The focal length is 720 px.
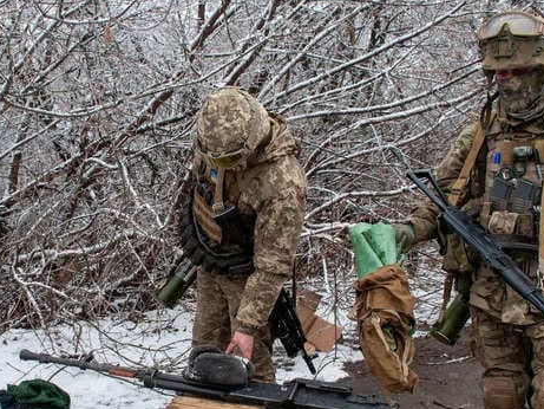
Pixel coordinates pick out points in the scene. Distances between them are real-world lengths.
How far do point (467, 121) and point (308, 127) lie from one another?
1662mm

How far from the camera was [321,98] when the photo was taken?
6.07 meters

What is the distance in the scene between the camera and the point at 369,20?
6619 mm

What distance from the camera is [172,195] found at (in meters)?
5.76

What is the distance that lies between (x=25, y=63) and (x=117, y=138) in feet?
2.76

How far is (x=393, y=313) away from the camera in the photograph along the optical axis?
2.78 meters

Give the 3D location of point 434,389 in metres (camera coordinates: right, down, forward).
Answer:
(1.08, 1.23, 4.80)

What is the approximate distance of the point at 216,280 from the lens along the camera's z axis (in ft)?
11.0

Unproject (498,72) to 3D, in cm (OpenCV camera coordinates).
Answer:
(102, -59, 324)

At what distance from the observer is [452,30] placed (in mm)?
6467

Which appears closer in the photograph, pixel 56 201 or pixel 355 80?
pixel 56 201

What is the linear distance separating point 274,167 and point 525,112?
114 cm

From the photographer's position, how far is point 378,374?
2.75m

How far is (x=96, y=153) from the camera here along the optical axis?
18.7ft

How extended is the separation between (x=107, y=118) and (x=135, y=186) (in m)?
0.62

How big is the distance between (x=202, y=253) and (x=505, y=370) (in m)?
1.46

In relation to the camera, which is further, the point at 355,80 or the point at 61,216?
the point at 355,80

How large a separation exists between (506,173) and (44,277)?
11.7 ft

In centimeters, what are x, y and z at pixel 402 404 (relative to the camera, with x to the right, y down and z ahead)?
(81, 124, 448)

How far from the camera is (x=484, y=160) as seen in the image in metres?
3.38
